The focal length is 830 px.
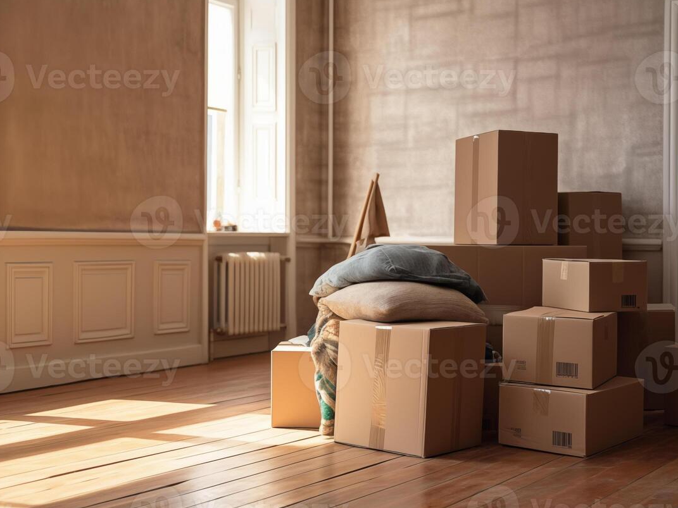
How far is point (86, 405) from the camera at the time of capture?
3941mm

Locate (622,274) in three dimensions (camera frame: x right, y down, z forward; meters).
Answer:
(1.12, 0.08, 3.25)

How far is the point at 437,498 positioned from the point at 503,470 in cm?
42

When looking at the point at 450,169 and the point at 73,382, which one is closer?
the point at 73,382

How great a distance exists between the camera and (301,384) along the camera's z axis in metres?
3.44

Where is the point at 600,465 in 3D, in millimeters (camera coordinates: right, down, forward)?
(896, 724, 2836)

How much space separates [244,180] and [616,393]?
143 inches

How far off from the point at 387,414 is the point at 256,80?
3625mm

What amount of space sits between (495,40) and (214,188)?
2.18m

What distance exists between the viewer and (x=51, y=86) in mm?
4459

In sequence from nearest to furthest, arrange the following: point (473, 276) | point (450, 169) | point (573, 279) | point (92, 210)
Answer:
1. point (573, 279)
2. point (473, 276)
3. point (92, 210)
4. point (450, 169)

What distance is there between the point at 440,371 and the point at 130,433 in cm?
130

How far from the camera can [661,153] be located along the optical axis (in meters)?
4.78

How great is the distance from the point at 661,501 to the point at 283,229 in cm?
394

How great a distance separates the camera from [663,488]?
2551mm

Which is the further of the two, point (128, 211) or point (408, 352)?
point (128, 211)

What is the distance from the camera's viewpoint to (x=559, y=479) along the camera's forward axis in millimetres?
2661

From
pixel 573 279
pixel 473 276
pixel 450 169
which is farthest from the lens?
pixel 450 169

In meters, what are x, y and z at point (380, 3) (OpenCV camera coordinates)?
(0.30, -1.80, 5.95)

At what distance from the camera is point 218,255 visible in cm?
548

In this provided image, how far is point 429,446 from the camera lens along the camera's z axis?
294 centimetres

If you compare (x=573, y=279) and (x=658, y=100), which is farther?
(x=658, y=100)

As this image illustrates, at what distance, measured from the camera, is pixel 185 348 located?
17.3ft
